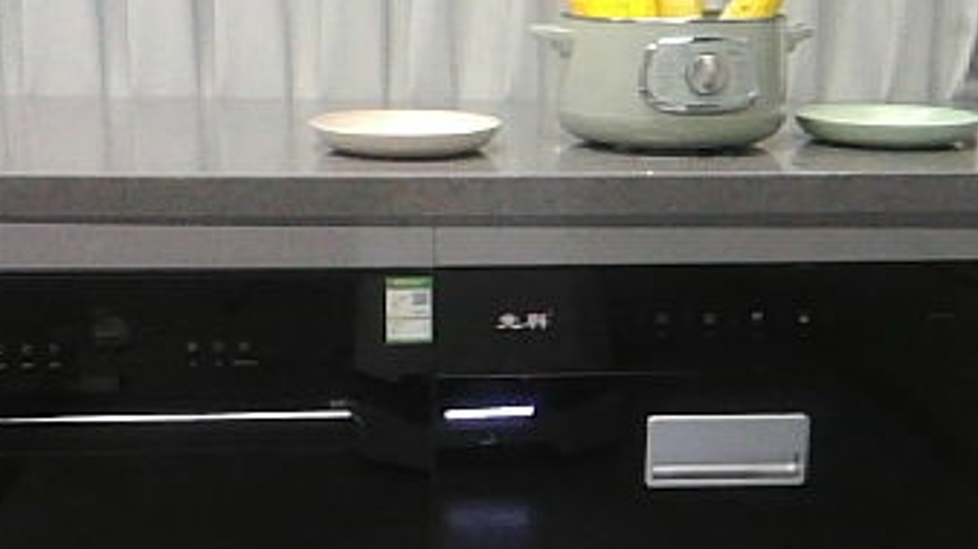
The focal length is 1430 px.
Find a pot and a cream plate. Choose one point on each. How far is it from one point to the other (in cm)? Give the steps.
Pot: at (645, 82), depth ≈ 141.2 cm
Cream plate: at (355, 132), depth ≈ 139.7 cm
Difference in the image plane ≈ 28.8 cm
Depth difference = 141.2 - 139.7 = 1.5 cm
Straight-line distance = √(difference in the image plane² + depth difference²) = √(28.8² + 1.5²) = 28.8 cm
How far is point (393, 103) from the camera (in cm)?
189.0
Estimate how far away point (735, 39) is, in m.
1.406
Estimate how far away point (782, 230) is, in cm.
137.4
